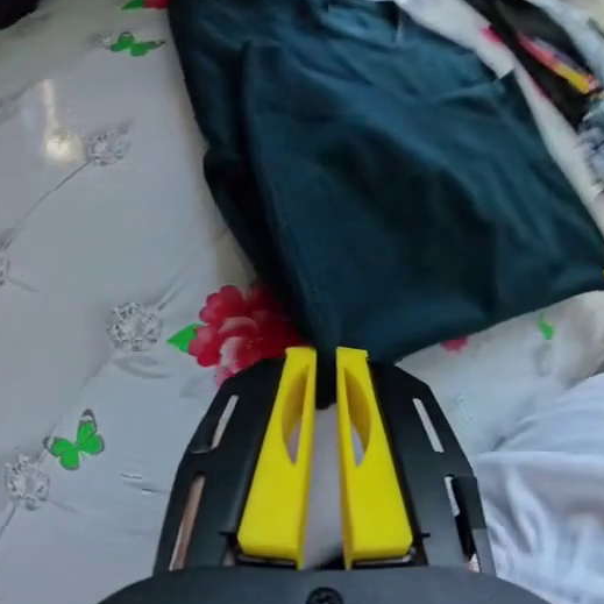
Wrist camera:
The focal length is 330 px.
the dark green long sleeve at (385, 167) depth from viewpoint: 267 millimeters
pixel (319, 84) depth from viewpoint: 269 millimeters
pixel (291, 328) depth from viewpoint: 232 millimeters
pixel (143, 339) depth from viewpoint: 197 millimeters
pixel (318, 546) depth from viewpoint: 194 millimeters
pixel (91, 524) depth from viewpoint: 149 millimeters
